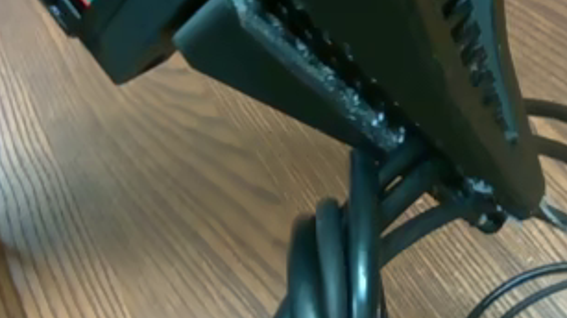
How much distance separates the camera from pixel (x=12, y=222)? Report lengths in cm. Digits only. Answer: 44
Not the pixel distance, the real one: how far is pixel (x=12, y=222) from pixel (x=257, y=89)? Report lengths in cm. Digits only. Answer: 38
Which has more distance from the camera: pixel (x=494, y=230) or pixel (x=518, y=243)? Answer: pixel (x=518, y=243)
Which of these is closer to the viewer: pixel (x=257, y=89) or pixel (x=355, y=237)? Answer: pixel (x=355, y=237)
